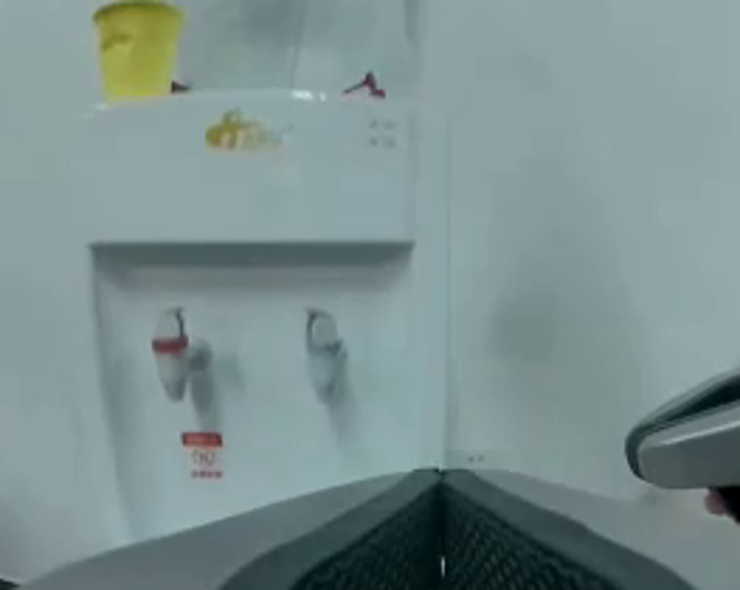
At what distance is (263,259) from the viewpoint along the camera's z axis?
32.6cm

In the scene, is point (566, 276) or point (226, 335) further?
point (566, 276)

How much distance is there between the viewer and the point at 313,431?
1.166 feet

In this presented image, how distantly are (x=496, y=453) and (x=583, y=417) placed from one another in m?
0.162

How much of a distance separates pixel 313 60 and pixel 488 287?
396 mm

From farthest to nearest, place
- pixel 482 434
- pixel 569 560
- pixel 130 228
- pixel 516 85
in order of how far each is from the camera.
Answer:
pixel 482 434 > pixel 516 85 > pixel 130 228 > pixel 569 560

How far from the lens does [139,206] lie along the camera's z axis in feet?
0.943

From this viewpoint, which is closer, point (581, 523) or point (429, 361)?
point (581, 523)

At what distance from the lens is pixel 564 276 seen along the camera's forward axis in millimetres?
611

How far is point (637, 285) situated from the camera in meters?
0.618

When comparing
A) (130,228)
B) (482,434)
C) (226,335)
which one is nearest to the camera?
(130,228)

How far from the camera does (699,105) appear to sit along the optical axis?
22.84 inches

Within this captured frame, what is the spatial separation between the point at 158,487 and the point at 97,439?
7.0 centimetres

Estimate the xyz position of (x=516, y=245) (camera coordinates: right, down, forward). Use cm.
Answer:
(21.7, -7.3, 60.2)

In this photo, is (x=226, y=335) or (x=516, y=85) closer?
(x=226, y=335)

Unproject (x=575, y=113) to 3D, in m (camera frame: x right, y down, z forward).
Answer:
(0.317, -0.285, 0.578)

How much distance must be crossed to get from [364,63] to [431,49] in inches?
9.16

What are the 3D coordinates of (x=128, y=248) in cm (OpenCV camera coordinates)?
(-17.7, -3.2, 29.4)

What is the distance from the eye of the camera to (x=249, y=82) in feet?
1.192

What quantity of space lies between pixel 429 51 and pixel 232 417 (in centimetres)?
54.3

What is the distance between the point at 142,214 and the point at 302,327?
0.481ft

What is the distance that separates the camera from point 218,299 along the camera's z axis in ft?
1.097

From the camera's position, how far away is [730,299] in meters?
0.631
